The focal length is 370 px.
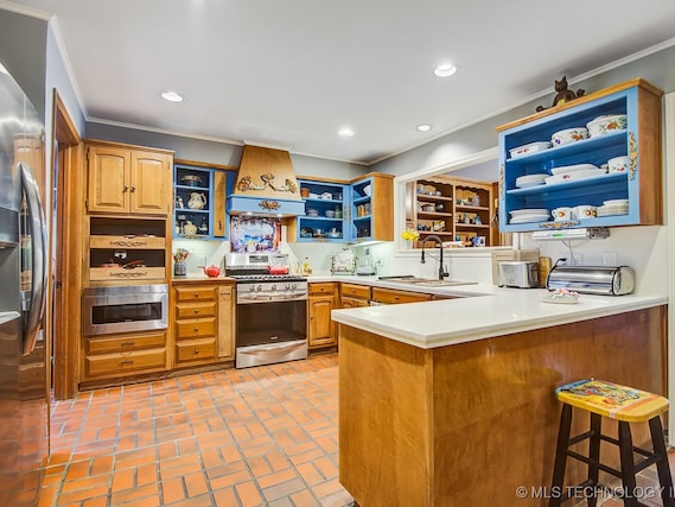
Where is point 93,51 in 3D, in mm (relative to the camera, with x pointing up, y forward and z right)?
(1295, 2455, -1564)

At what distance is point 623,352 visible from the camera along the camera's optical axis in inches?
72.8

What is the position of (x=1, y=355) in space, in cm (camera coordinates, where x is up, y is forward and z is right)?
(-32, 123, -107)

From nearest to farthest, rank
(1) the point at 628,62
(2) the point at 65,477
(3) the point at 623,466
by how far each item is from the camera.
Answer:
(3) the point at 623,466, (2) the point at 65,477, (1) the point at 628,62

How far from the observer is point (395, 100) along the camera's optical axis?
10.2 feet

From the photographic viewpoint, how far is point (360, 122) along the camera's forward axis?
144 inches

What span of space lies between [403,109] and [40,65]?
254cm

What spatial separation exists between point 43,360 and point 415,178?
12.2ft

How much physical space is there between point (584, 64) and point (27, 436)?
3.62 metres

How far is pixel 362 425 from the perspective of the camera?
4.99 feet

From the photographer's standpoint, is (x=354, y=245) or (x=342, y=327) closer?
(x=342, y=327)

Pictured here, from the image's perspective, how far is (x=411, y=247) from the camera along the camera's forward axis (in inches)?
178

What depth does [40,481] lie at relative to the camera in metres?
1.73

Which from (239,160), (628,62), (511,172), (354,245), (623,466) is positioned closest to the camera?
(623,466)

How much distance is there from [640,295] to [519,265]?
2.43 feet

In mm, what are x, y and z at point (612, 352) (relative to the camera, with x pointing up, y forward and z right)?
(-490, 1788, 1371)

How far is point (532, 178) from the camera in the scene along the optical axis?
2728mm

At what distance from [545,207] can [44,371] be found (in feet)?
11.1

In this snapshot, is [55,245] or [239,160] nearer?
[55,245]

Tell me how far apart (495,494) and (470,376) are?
463 millimetres

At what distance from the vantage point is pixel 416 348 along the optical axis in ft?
4.05

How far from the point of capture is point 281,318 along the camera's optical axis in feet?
13.5
